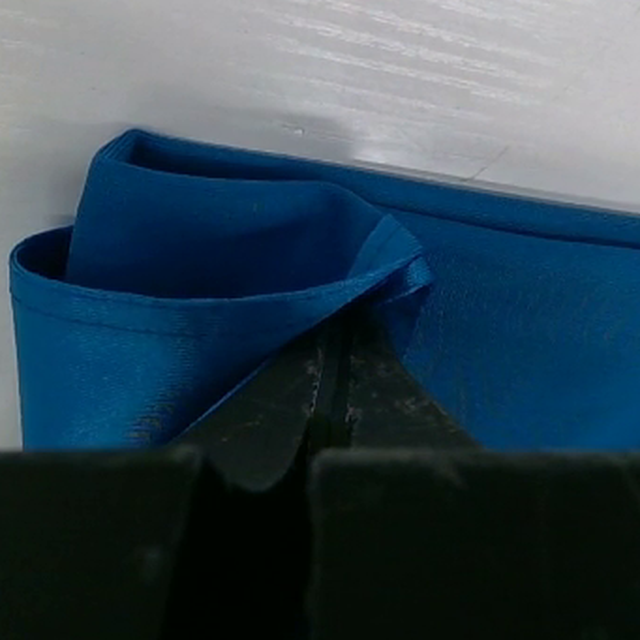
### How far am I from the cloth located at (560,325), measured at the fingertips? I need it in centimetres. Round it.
5 centimeters

